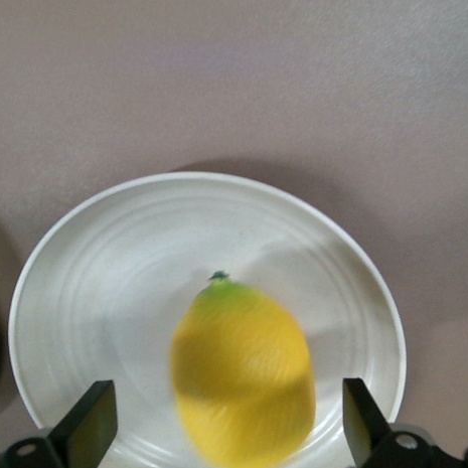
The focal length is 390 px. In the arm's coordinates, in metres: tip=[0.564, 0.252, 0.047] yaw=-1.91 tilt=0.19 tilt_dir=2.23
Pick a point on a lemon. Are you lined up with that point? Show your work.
Lemon: pixel (244, 374)
Going straight down, the gripper lands at: (230, 384)
Error right in the picture ~ 0.008 m
Error up in the picture ~ 0.011 m
Picture right, in the arm's axes = (cos(yaw), sin(yaw)) = (cos(-1.91), sin(-1.91)) = (-0.333, -0.943)
Picture up, in the arm's axes = (-sin(yaw), cos(yaw)) = (0.943, -0.333)
Move = error right * picture right + error up * picture up = 0.008 * (-0.333, -0.943) + 0.011 * (0.943, -0.333) = (0.008, -0.011) m
Goal = tip + move = (0.564, 0.252) + (0.008, -0.011) = (0.572, 0.241) m
Distance to move = sqrt(0.008**2 + (-0.011)**2) = 0.014 m
Lined up (within 0.02 m)? 0.014 < 0.02, so yes
